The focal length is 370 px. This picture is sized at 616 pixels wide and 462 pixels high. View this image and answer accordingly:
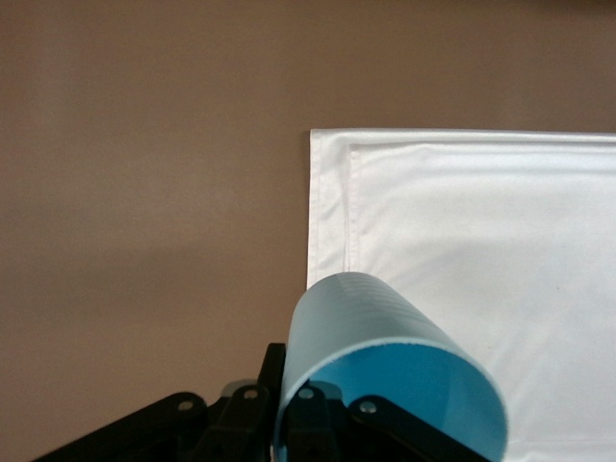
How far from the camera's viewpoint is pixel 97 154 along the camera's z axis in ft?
1.34

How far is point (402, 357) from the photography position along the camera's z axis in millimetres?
174

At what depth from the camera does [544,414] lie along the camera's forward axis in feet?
1.42

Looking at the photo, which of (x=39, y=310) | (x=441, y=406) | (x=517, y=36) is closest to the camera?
(x=441, y=406)

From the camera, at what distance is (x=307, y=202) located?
0.41m

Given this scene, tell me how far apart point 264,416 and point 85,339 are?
0.41 meters

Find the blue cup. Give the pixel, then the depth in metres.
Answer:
(385, 357), 0.180 metres

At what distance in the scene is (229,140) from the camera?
407 mm

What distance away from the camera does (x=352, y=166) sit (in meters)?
0.40

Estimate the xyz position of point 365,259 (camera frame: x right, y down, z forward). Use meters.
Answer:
(0.060, 0.027, 0.415)

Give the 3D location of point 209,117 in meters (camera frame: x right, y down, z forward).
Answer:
(-0.111, -0.128, 0.405)

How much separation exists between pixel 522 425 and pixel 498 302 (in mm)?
153

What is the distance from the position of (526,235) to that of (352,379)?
32.8cm

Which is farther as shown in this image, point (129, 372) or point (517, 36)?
point (129, 372)

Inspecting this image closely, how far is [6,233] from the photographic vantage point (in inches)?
16.36

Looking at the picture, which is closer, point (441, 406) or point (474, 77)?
point (441, 406)

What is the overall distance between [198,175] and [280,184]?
0.09 m

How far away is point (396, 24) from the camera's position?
0.40 meters
